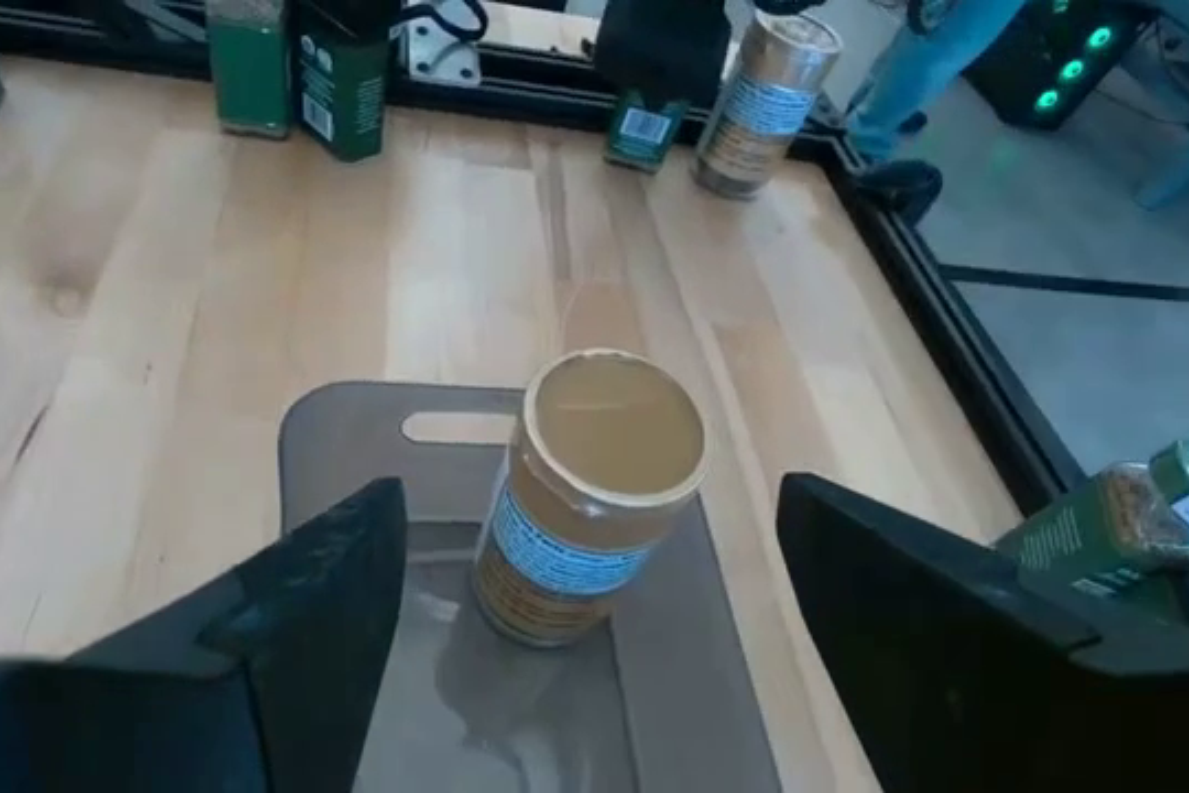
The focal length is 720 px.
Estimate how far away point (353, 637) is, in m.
0.08
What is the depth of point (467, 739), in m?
0.26
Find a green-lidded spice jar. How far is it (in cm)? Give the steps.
Pixel: (1135, 527)
Edges: (1105, 467), (1129, 586)
Span in pixels = √((1129 - 1105)² + (586 - 467)²) = 121 px
True span ≈ 4.8 cm
Distance = focal length × true span / span in pixels = 720 × 4.8 / 121 = 28.6 cm
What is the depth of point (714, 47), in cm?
34.6
